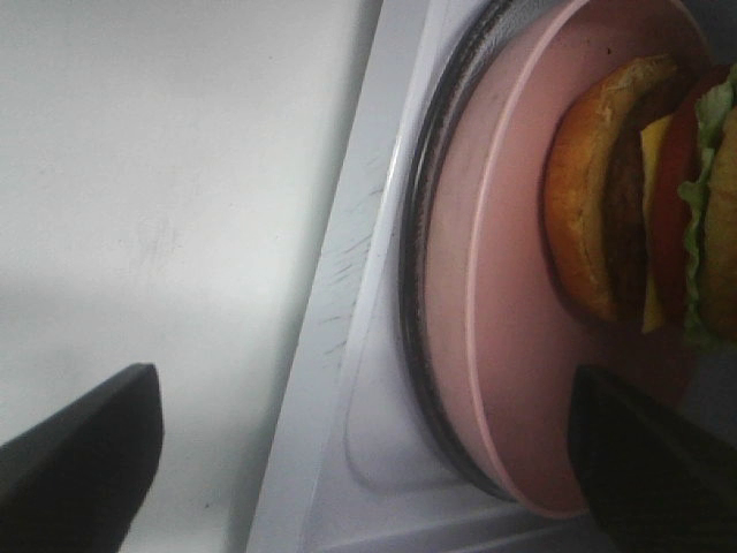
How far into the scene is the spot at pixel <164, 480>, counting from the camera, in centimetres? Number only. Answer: 21
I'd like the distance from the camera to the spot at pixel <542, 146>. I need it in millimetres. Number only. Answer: 228
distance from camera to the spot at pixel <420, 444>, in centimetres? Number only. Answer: 22
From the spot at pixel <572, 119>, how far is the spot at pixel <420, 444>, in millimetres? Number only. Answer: 139
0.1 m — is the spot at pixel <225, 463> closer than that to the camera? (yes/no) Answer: No
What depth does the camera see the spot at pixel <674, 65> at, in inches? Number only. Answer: 9
